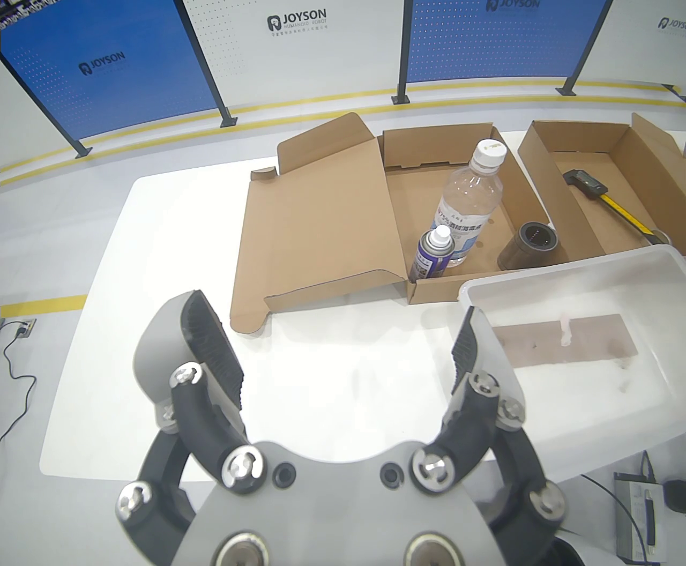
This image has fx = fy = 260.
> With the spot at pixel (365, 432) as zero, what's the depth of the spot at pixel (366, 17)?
134.0cm
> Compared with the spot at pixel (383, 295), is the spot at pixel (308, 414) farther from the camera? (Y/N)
N
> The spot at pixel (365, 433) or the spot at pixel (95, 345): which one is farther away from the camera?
The spot at pixel (95, 345)
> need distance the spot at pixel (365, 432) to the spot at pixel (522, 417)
26.9cm
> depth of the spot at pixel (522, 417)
8.0cm
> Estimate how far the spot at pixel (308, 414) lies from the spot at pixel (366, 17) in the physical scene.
247.1cm
